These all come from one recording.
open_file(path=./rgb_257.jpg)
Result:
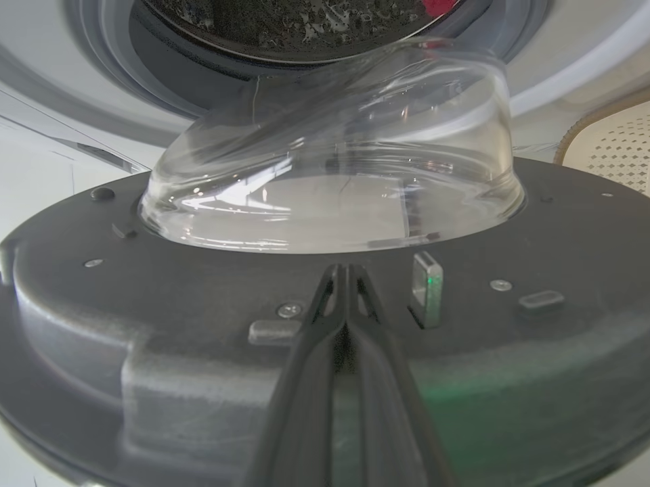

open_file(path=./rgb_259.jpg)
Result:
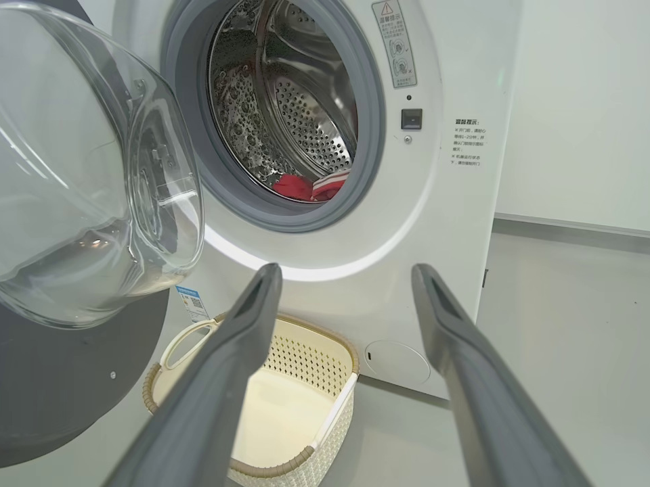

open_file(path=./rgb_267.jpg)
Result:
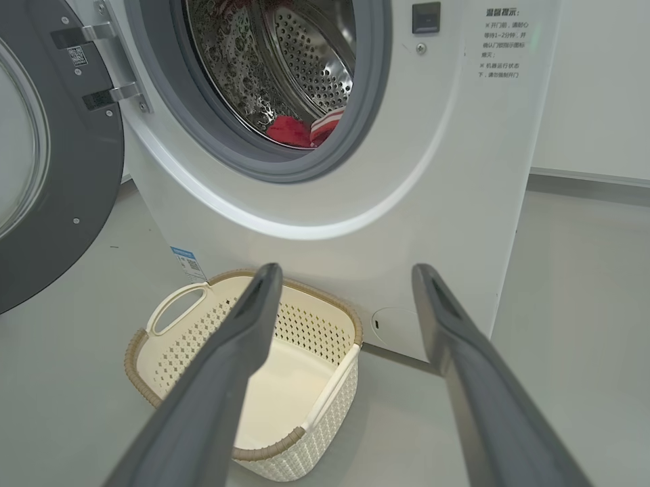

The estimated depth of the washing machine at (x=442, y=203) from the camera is 330 mm.
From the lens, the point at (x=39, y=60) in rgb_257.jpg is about 208 mm away.
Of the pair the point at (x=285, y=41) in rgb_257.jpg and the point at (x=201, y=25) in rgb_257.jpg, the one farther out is the point at (x=285, y=41) in rgb_257.jpg.
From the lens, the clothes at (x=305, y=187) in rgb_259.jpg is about 561 mm away.
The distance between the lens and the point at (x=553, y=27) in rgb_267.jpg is 224 mm.
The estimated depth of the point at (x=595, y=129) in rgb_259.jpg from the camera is 731 mm.
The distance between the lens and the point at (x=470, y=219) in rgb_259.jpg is 360 mm.
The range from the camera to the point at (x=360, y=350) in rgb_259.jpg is 540 mm.
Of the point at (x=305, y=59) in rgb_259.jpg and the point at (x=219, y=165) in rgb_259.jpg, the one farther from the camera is the point at (x=305, y=59) in rgb_259.jpg.
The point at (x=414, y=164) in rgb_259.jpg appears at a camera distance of 371 mm.
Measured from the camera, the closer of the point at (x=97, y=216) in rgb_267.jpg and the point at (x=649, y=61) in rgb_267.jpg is the point at (x=97, y=216) in rgb_267.jpg.
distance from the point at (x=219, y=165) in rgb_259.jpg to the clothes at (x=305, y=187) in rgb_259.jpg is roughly 136 mm
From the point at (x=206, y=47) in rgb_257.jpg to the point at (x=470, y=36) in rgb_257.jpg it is 225 mm.
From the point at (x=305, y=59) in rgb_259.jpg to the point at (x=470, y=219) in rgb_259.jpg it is 542 mm.
